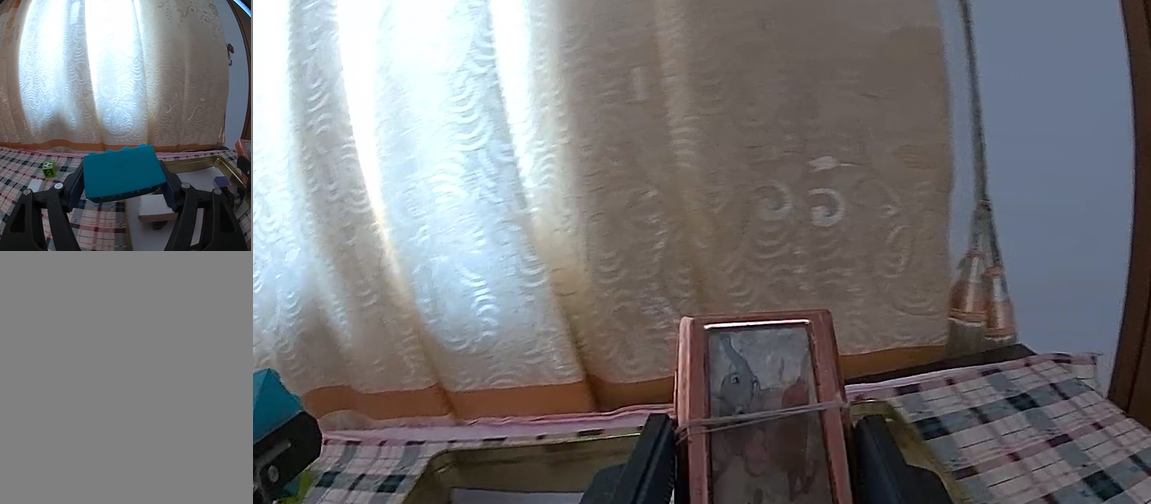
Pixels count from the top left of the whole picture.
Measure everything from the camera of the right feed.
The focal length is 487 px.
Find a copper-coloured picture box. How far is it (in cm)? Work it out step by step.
Location: (767, 453)
Endpoints: (680, 457), (847, 448)
Size in pixels = √((847 - 680)² + (457 - 448)²) = 167 px
Actual size ≈ 3.8 cm
Depth = focal length × actual size / size in pixels = 487 × 3.8 / 167 = 11.1 cm
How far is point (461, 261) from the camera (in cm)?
31.3
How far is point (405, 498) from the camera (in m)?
0.200
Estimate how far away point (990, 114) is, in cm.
40.3
